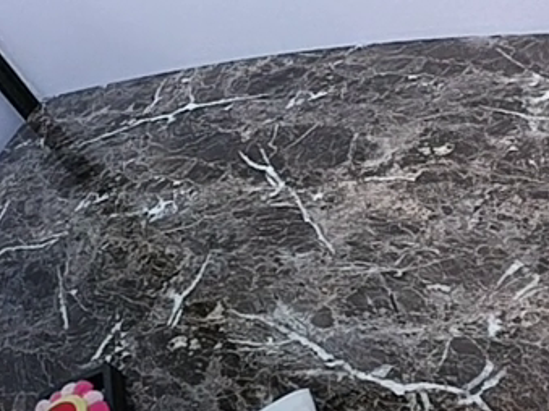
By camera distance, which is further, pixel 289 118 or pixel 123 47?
pixel 123 47

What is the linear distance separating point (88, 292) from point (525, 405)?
37.1 cm

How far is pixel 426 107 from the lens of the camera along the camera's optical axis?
1.568ft

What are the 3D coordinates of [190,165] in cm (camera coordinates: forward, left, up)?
(54.9, 8.3, 4.0)

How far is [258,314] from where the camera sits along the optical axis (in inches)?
15.38

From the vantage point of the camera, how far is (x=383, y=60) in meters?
0.550

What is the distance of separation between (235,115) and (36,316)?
288 mm

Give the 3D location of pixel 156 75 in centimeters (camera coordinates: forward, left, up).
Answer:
(73.3, 15.7, 18.0)

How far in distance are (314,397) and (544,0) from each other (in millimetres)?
418

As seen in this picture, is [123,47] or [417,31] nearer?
[417,31]

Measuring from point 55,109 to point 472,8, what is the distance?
60.4cm

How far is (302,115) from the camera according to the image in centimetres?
53.6

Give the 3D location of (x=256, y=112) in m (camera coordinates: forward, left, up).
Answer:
(0.569, 0.017, 0.096)

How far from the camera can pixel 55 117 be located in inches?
30.51

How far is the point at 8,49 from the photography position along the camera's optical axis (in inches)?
31.29

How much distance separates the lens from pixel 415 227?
15.52 inches

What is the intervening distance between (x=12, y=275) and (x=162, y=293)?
215 millimetres

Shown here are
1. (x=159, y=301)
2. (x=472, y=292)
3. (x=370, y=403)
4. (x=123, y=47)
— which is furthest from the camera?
(x=123, y=47)

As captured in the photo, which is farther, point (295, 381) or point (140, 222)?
point (140, 222)

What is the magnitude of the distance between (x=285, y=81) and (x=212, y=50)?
0.133 meters

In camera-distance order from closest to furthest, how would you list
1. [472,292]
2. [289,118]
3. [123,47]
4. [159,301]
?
[472,292], [159,301], [289,118], [123,47]

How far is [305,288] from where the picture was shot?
39.1 cm

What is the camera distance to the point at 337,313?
36.8 centimetres
